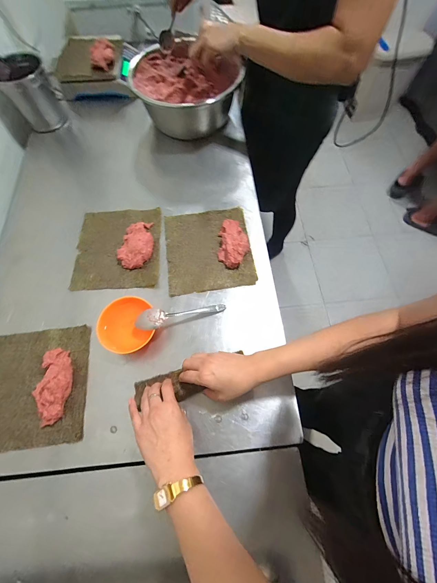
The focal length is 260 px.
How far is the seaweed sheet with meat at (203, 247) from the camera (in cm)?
57.5
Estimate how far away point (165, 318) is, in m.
0.485
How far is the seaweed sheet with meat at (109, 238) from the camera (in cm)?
57.8
